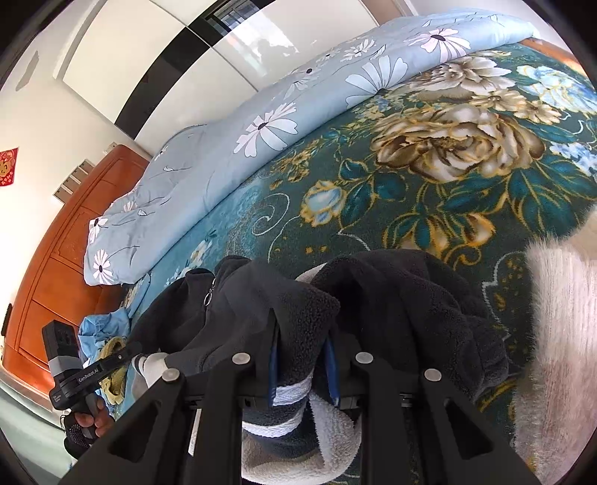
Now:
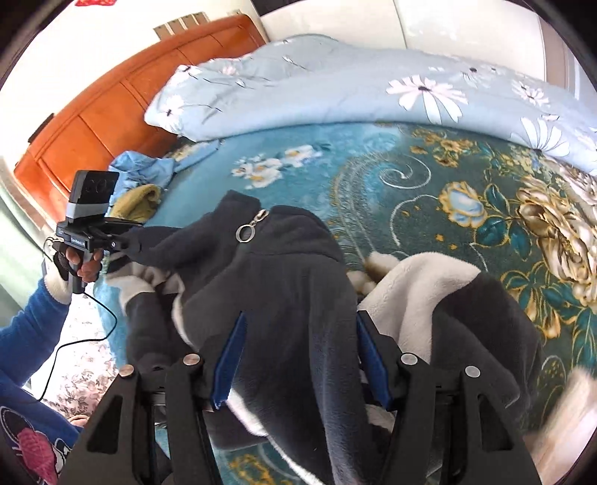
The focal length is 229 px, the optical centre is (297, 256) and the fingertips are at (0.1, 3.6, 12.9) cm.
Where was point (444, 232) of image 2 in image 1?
[312, 242]
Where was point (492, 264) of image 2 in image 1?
[368, 233]
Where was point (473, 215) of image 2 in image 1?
[333, 204]
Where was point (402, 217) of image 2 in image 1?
[275, 256]
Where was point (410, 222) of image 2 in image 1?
[282, 255]
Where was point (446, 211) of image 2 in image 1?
[308, 221]
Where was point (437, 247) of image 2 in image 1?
[309, 261]
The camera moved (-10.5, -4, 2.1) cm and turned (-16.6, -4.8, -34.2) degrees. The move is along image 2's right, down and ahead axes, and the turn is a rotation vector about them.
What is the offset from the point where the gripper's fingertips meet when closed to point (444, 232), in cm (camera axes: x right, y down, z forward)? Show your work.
Match in image 1: (312, 242)
Lens distortion: too large to triangulate
Depth by eye ≈ 22.5 cm
Right of the camera ≈ 16.9 cm
Down from the camera ≈ -2.8 cm
From the fingertips = (right, down, depth) - fingertips = (16.9, -2.8, 22.5) - (0.1, 3.6, 12.9) = (16.8, -6.4, 9.6) cm
Is that point where the fingertips would close? no
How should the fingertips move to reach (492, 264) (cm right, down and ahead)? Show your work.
Match in image 1: (368, 233)
Lens distortion: too large to triangulate
Depth by eye ≈ 18.0 cm
Right of the camera ≈ 20.9 cm
Down from the camera ≈ 0.8 cm
From the fingertips = (right, down, depth) - fingertips = (20.9, 0.8, 18.0) - (0.1, 3.6, 12.9) = (20.8, -2.8, 5.1) cm
Is that point where the fingertips would close? no
